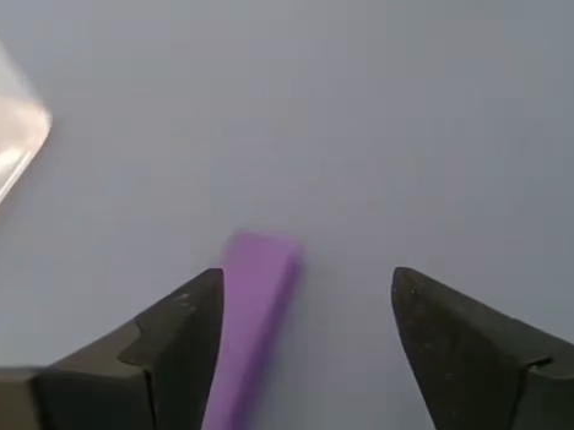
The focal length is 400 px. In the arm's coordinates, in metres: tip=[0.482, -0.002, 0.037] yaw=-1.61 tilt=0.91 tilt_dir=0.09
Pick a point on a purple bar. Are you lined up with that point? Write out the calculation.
Purple bar: at (249, 315)
Spot straight below the gripper: (317, 329)
Offset right in the image ≈ -0.022 m
Offset up in the image ≈ 0.004 m
Image right, in the arm's axes = (cos(yaw), sin(yaw)) = (cos(-1.61), sin(-1.61)) = (-0.039, -0.999)
Image up, in the arm's axes = (-sin(yaw), cos(yaw)) = (0.999, -0.039)
Move = offset right × image right + offset up × image up = -0.022 × (-0.039, -0.999) + 0.004 × (0.999, -0.039) = (0.005, 0.022) m
New position = tip + move = (0.482, -0.002) + (0.005, 0.022) = (0.487, 0.020) m
Length of the move = √(0.005² + 0.022²) = 0.023 m
Lined up (within 0.02 m)? 0.023 ≥ 0.02, so no
